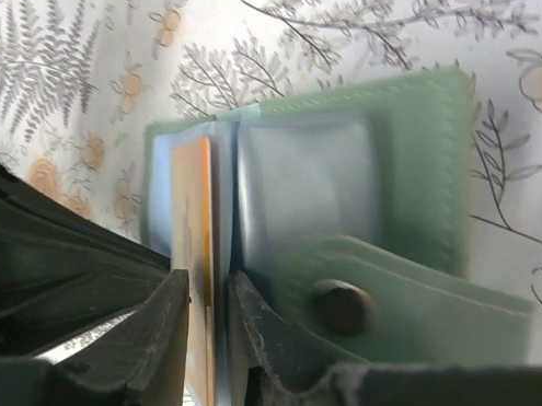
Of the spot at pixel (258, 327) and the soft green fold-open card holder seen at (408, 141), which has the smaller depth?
Of the soft green fold-open card holder seen at (408, 141) and the spot at pixel (258, 327), the one nearer the lens is the spot at pixel (258, 327).

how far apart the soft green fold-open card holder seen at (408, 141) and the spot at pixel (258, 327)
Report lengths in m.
Going straight from the soft green fold-open card holder seen at (408, 141) to the spot at pixel (258, 327) covers 0.058m.

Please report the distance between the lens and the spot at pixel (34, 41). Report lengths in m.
The distance between the lens and the spot at pixel (34, 41) is 0.285m.

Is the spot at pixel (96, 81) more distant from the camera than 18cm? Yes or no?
Yes

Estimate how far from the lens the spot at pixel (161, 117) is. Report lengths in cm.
The spot at pixel (161, 117) sits 21.7cm from the camera.

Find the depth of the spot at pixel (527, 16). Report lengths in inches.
The camera sees the spot at pixel (527, 16) at a depth of 5.5in.

